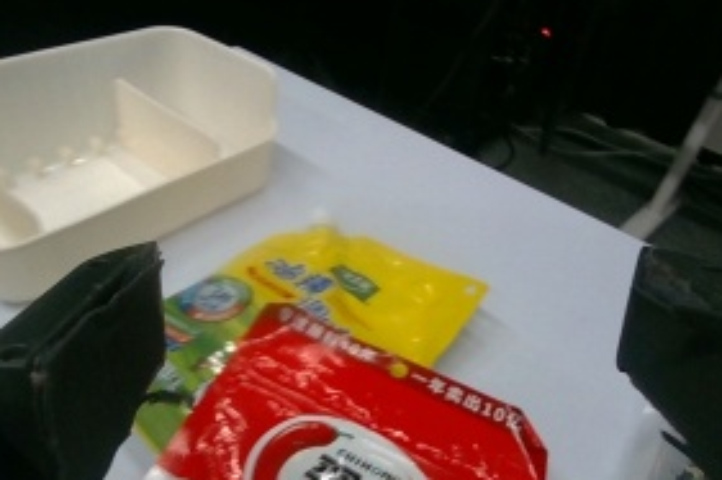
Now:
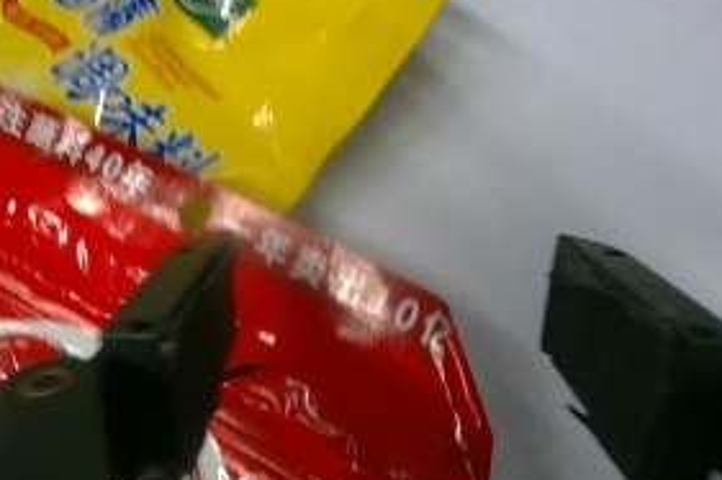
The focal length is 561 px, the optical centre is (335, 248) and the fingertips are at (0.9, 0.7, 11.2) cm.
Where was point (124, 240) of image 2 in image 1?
[364, 380]
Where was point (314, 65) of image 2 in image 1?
[417, 320]
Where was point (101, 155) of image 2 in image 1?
[347, 343]
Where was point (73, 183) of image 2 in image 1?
[334, 354]
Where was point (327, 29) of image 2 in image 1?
[420, 305]
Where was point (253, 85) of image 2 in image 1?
[386, 326]
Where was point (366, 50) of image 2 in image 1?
[445, 315]
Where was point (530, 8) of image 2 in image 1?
[506, 308]
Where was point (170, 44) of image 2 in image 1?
[343, 303]
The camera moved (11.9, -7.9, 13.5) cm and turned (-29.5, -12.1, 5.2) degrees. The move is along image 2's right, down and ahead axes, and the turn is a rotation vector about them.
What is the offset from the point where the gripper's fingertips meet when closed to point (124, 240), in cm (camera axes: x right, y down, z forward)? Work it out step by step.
In image 1: (364, 380)
Lens distortion: small
With the camera's turn undone = (364, 380) rotated by (29.5, 12.1, -5.2) degrees = (489, 74)
Parallax in x = 489 − 124 = 365 px
Pixels from centre = 489 − 335 = 154 px
Depth = (focal length × move right − pixels from centre × move ahead) ÷ parallax = (561 × 11.9 − 154 × 13.5) ÷ 365 = (6675.9 − 2079) ÷ 365 = 4596.9 ÷ 365 = 12.6 cm
Right of the camera = (x − centre x) × depth ÷ focal length = (124 − 335) × 12.6 ÷ 561 = -4.7 cm
Down from the camera = (y − centre y) × depth ÷ focal length = (240 − 248) × 12.6 ÷ 561 = -0.2 cm
From the fingertips = (right, down, depth) − fingertips = (-4.7, -0.2, 12.6) − (0.9, 0.7, 11.2) = (-5.6, -0.9, 1.4) cm
Between the fingers? no
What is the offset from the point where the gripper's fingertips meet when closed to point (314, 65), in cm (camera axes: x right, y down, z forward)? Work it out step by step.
In image 1: (417, 320)
Lens distortion: small
With the camera's turn undone = (417, 320) rotated by (29.5, 12.1, -5.2) degrees = (551, -2)
Parallax in x = 551 − 314 = 237 px
Pixels from centre = 551 − 335 = 216 px
Depth = (focal length × move right − pixels from centre × move ahead) ÷ parallax = (561 × 11.9 − 216 × 13.5) ÷ 237 = (6675.9 − 2916) ÷ 237 = 3759.9 ÷ 237 = 15.9 cm
Right of the camera = (x − centre x) × depth ÷ focal length = (314 − 335) × 15.9 ÷ 561 = -0.6 cm
Down from the camera = (y − centre y) × depth ÷ focal length = (65 − 248) × 15.9 ÷ 561 = -5.2 cm
From the fingertips = (right, down, depth) − fingertips = (-0.6, -5.2, 15.9) − (0.9, 0.7, 11.2) = (-1.5, -5.9, 4.7) cm
Between the fingers? no
